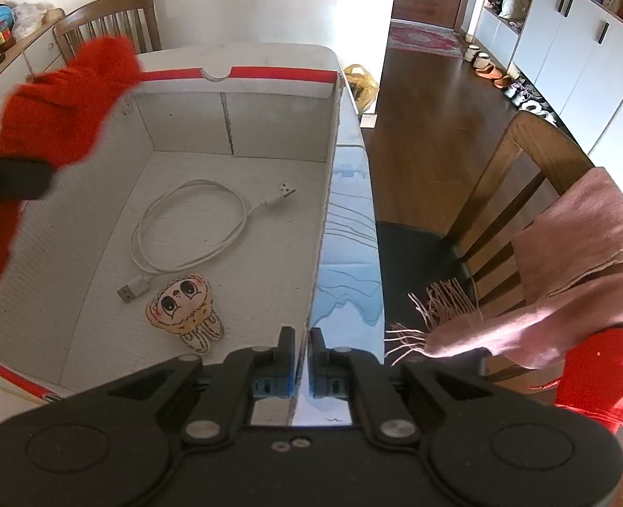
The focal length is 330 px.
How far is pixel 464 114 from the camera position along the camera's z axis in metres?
1.657

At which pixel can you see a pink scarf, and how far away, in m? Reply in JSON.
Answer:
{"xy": [575, 265], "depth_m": 0.328}

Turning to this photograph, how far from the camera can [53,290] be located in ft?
0.677

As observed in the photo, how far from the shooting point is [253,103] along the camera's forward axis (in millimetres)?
273

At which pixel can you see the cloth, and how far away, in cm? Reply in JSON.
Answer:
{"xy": [61, 105], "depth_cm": 10.2}

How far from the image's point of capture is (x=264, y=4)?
0.953 metres

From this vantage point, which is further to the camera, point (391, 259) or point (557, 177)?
point (391, 259)

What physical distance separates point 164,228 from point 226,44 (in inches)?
15.69

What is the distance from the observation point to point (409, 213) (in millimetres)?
1252

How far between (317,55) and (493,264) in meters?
0.491

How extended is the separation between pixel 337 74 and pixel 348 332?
0.207 m

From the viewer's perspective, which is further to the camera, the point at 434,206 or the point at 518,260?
the point at 434,206

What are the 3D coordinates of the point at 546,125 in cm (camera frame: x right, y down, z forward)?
(35.6, -19.2, 37.9)

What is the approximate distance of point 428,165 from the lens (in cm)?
140.3

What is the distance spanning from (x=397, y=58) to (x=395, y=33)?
1.572 ft

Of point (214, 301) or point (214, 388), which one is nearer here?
point (214, 388)

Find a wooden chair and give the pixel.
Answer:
[518,167]

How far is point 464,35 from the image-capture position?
223.5cm

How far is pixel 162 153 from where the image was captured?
33.7 cm

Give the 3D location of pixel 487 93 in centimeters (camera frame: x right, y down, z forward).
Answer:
(120.2, -108.4, 182.6)

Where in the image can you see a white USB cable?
(189, 229)
